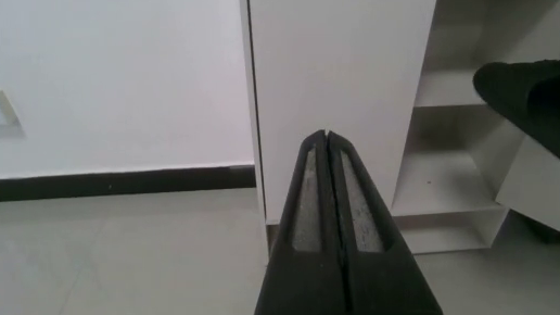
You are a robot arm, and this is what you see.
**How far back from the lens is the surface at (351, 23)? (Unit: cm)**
50.6 centimetres

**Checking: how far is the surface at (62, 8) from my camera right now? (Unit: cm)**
75.6 centimetres

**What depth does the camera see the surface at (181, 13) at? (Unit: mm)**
770 millimetres

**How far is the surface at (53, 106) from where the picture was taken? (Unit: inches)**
34.4 inches

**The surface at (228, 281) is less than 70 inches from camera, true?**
yes

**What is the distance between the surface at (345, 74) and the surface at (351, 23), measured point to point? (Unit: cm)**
7.8 centimetres

